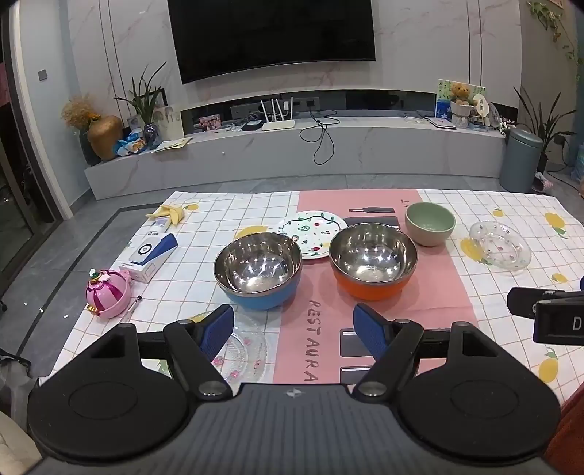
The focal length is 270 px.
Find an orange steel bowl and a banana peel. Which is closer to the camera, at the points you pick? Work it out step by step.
Orange steel bowl: at (373, 261), depth ≈ 40.2 cm
Banana peel: at (170, 213), depth ≈ 60.7 cm
Comparison: 40.2 < 60.7
Answer: orange steel bowl
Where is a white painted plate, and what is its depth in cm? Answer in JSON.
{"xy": [312, 234], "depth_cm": 51.1}
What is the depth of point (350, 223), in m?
0.53
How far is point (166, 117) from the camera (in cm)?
161.8
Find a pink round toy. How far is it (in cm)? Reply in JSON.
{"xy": [108, 292], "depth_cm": 37.6}
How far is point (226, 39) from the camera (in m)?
1.24
